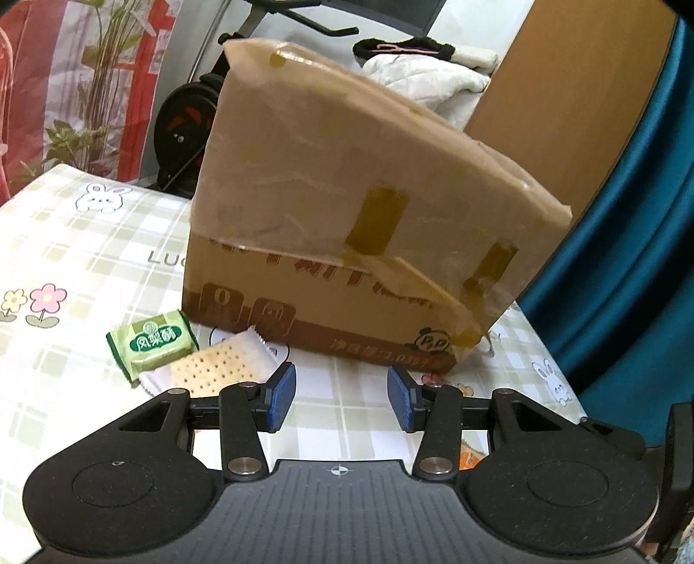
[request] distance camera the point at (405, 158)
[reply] 195 mm
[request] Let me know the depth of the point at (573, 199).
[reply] 572 mm
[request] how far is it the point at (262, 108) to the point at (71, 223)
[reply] 332 mm
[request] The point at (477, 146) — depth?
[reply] 195 mm
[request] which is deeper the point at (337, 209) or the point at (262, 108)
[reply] the point at (337, 209)
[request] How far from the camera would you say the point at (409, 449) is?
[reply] 287 mm
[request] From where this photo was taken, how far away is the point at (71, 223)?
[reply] 310 mm
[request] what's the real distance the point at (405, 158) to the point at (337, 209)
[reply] 57 mm
